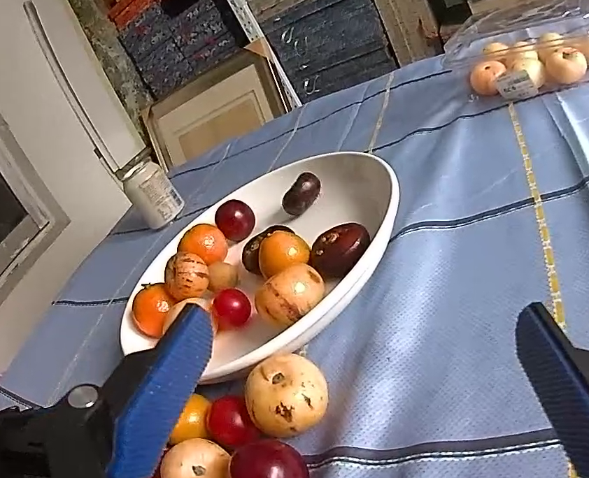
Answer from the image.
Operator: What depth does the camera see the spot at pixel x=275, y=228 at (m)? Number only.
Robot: 0.352
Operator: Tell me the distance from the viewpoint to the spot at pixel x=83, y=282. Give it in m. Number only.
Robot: 0.594
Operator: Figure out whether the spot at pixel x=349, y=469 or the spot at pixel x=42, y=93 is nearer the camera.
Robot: spot at pixel x=349, y=469
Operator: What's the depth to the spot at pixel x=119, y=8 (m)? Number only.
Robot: 1.569
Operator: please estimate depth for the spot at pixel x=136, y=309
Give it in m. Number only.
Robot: 0.336
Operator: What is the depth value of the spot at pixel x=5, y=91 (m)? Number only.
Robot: 1.257
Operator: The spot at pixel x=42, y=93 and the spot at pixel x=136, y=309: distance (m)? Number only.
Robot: 1.475
